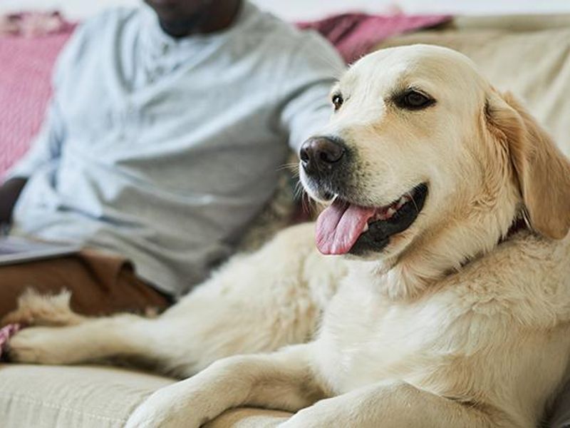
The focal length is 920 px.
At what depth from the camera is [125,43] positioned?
2.38 m

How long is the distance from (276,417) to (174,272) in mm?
830

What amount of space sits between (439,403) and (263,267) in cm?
69

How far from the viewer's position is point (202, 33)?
224cm

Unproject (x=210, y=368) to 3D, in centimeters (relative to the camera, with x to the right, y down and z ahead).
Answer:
(-11, 23, 137)

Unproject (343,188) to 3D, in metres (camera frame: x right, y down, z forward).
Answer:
(0.08, -0.04, 1.30)

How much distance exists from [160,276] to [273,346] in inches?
17.0

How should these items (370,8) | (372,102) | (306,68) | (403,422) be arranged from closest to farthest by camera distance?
(403,422), (372,102), (306,68), (370,8)

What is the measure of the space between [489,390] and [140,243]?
1047mm

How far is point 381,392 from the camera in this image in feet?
3.88

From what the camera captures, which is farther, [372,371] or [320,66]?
[320,66]

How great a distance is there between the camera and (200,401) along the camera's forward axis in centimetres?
129

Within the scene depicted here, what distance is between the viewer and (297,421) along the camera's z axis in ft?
3.84

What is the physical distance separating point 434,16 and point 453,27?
0.06 meters

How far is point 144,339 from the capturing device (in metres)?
1.79

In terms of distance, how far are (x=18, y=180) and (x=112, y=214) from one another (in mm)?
418

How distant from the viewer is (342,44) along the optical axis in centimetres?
226

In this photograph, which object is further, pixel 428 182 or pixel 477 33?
pixel 477 33

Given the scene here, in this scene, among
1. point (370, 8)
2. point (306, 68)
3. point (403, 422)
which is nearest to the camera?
point (403, 422)

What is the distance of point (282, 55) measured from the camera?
212 cm

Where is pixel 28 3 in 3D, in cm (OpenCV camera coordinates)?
(-103, -84, 368)

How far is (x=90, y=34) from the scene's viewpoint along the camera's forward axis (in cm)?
249
